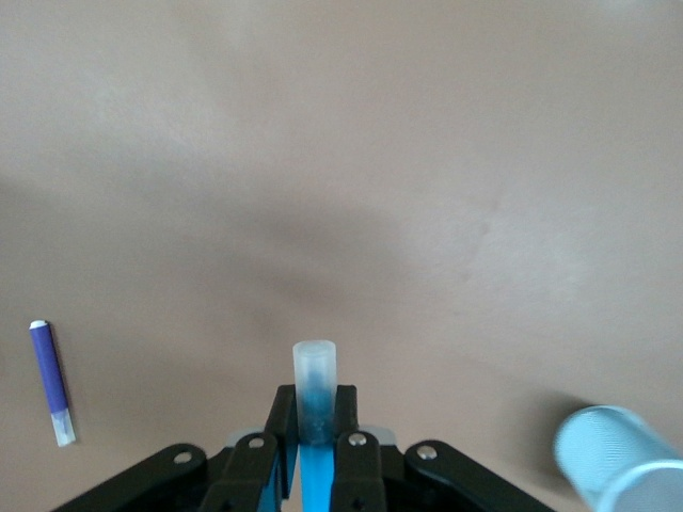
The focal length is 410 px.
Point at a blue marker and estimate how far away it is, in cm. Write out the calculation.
Location: (41, 335)
Edge pixels: (37, 320), (67, 444)
Apparent size = √((67 - 37)² + (444 - 320)²) = 128 px
Physical size ≈ 13.4 cm
Distance = focal length × physical size / apparent size = 410 × 13.4 / 128 = 42.9 cm
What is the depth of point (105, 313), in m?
0.420
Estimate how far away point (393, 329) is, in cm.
38.5
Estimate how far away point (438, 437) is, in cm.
38.6
